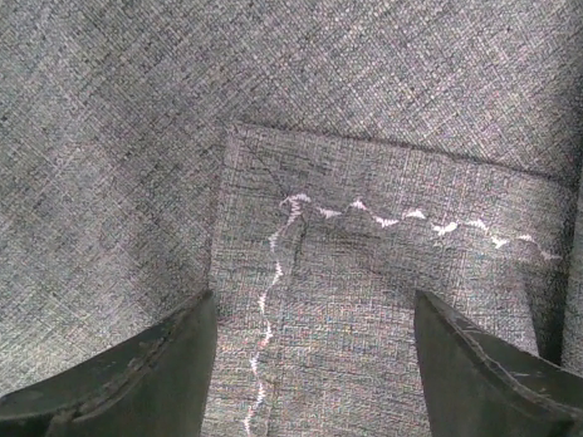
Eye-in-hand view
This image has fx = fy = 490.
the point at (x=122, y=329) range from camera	15.3 cm
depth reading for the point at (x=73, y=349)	15.4 cm
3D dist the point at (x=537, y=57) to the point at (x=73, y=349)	16.1 cm
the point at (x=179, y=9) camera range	12.3 cm
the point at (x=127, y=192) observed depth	13.8 cm
